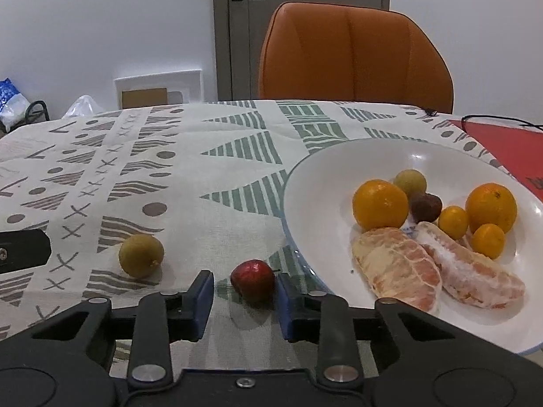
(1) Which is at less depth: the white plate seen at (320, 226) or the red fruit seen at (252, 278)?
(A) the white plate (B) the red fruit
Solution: B
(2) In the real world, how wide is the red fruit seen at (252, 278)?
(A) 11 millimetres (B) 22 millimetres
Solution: B
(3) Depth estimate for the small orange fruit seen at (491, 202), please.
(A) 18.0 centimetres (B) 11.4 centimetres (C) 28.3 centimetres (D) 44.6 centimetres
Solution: A
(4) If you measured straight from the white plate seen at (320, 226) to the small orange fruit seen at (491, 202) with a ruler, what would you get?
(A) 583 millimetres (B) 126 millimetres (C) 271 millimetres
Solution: B
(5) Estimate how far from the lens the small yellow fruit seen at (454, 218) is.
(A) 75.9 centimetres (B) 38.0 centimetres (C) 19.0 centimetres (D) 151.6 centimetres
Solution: C
